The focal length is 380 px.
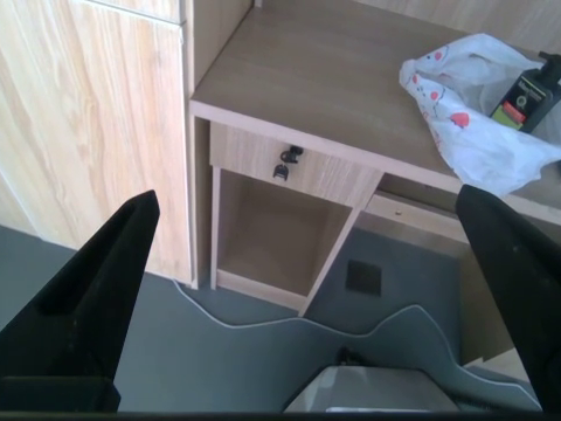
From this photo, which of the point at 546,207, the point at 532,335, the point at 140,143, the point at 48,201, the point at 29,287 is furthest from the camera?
the point at 29,287

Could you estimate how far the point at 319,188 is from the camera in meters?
0.675

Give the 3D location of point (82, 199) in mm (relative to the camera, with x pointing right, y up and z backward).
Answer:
(-439, 24, -835)

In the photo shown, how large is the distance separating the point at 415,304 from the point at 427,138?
0.718m

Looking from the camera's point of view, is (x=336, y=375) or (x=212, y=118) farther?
(x=336, y=375)

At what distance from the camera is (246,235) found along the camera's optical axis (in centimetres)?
109.9

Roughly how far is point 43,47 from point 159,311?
2.333ft

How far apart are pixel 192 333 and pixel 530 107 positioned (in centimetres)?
90.0

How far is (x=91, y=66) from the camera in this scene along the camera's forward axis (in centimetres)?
56.7

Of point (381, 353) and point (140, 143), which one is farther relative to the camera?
point (381, 353)

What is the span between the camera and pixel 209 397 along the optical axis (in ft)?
3.076

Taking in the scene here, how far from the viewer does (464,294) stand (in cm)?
118.6

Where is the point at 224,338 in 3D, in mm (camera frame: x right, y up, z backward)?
(-152, -348, -1031)

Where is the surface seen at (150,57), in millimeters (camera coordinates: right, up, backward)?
(-184, 214, -536)

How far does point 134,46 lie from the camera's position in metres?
0.527

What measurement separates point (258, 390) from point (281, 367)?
0.081 metres

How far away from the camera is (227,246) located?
1.042m

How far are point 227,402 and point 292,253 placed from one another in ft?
1.380

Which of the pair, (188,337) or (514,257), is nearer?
(514,257)

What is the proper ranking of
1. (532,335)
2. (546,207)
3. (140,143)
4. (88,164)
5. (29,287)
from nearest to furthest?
(532,335) → (546,207) → (140,143) → (88,164) → (29,287)

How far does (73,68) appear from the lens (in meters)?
0.577

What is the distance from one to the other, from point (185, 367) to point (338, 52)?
820 mm

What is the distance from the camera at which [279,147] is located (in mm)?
614
